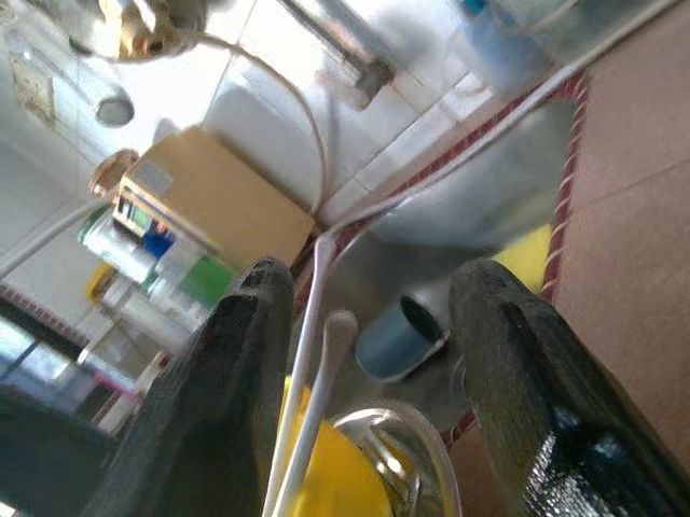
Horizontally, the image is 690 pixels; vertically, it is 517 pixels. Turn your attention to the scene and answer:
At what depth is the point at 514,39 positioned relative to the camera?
0.369 metres

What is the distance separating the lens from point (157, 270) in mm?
570

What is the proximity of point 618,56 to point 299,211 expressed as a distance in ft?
1.706

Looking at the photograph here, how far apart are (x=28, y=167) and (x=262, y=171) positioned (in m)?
0.718

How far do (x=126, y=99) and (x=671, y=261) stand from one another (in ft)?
2.755

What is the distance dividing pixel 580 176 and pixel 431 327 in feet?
1.116

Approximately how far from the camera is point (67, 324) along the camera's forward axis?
1.030 meters

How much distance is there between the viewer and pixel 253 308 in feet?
0.244

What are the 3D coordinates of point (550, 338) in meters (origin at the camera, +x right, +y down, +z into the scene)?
(0.031, 0.013, 0.066)

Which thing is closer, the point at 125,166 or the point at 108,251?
the point at 125,166

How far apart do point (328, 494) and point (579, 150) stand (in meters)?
0.223

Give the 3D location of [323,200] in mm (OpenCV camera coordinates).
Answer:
(-37, -87, 730)

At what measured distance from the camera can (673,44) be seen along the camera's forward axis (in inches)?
9.36

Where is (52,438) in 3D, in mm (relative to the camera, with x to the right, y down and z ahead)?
(-437, 277, 639)

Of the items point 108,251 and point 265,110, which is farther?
point 108,251

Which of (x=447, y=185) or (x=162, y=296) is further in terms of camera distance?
(x=162, y=296)

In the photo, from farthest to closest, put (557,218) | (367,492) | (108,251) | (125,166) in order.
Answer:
(108,251), (125,166), (557,218), (367,492)

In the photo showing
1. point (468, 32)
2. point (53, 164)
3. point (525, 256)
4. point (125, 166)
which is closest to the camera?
point (468, 32)

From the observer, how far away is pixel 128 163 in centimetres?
75.1

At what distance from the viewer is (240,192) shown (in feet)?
2.236

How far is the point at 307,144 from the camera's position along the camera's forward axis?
0.653 meters

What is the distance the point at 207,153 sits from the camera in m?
0.674

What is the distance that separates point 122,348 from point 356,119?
656mm
